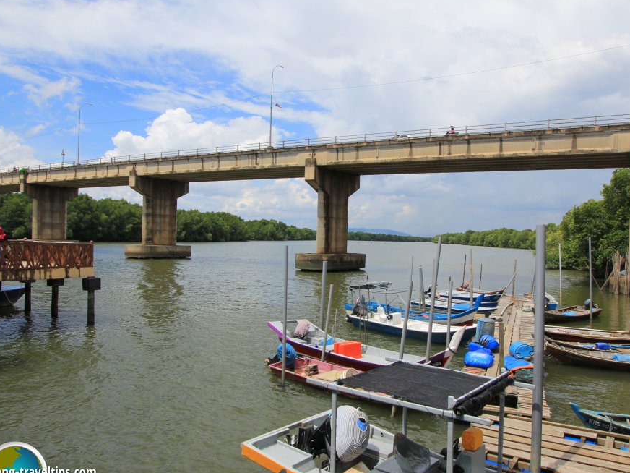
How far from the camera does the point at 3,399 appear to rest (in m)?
14.6

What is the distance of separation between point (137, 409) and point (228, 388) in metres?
2.87

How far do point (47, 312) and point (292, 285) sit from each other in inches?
834

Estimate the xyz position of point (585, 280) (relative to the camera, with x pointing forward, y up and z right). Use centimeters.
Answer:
(5848, -547, 3337)

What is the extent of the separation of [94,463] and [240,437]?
323 centimetres

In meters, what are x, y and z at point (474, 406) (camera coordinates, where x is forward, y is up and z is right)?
(6.78, -2.41, 2.26)

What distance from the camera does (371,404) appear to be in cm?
1451

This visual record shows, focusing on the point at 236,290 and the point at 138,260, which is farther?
the point at 138,260

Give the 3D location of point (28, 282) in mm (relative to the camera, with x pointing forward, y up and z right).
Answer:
(24693, -2261, -13992)

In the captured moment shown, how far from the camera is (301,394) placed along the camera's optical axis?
50.4 feet

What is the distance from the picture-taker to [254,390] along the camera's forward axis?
15.7 m

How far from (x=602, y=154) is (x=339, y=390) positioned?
40295 mm

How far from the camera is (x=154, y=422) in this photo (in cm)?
1311

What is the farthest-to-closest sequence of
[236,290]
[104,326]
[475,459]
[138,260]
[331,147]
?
[138,260]
[331,147]
[236,290]
[104,326]
[475,459]

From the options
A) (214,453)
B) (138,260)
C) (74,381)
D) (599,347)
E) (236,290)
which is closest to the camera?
(214,453)

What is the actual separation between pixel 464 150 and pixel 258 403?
124ft

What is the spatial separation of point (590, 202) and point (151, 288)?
5221cm

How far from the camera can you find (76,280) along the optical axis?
1781 inches

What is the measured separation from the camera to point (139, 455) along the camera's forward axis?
11213mm

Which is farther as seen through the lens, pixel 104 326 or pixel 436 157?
pixel 436 157

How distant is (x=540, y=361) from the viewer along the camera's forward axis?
8684mm

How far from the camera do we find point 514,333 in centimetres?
2241

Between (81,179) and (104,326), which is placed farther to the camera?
(81,179)
